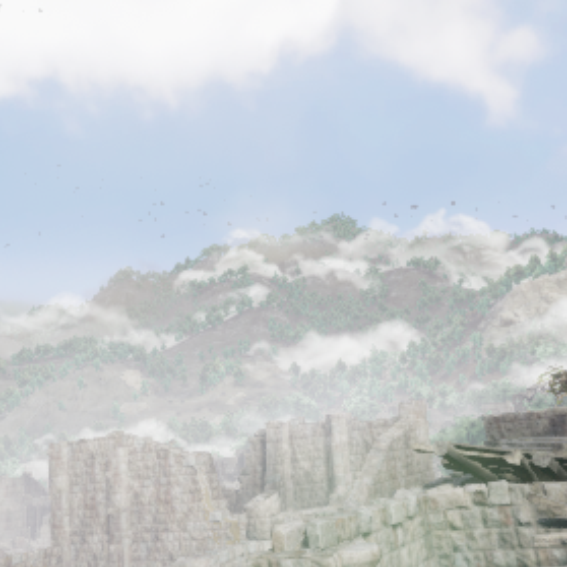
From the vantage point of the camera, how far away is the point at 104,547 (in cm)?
3667

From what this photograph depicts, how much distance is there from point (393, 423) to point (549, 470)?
2589 cm

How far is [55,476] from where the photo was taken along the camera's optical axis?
39193mm

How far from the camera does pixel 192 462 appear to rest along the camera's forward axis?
34.4 meters

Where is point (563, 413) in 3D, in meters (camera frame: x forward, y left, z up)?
(29.39, -12.84, -6.15)

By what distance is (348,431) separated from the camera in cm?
4015

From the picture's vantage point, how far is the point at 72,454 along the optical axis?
39.2 metres

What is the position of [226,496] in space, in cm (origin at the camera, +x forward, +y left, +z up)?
(4365, 381, -1476)

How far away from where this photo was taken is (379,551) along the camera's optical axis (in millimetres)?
8704

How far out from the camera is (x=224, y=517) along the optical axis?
32992 millimetres

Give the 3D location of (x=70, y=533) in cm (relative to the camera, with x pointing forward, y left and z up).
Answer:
(3836, 1265, -1513)

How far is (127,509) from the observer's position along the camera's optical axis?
1413 inches

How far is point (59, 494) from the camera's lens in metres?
38.8
